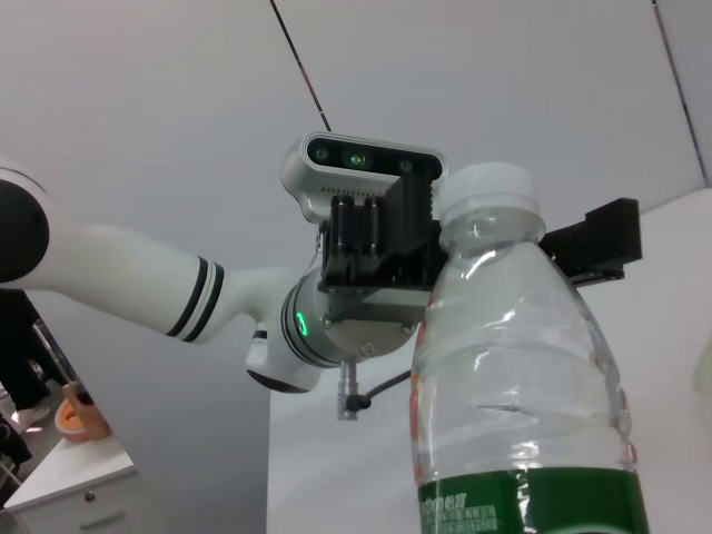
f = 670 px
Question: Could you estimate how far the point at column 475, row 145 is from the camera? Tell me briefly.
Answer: I'd estimate 0.81m.

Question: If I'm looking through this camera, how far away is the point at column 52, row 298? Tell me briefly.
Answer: It's about 0.79m away.

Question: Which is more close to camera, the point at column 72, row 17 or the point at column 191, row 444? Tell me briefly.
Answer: The nearer one is the point at column 72, row 17.

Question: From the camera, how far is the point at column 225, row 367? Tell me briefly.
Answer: Roughly 0.83m from the viewpoint.

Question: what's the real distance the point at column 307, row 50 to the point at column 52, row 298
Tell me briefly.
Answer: approx 0.41m

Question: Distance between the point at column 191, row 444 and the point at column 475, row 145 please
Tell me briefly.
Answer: It comes to 0.51m.

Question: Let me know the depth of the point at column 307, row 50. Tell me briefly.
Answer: That's 0.76m.

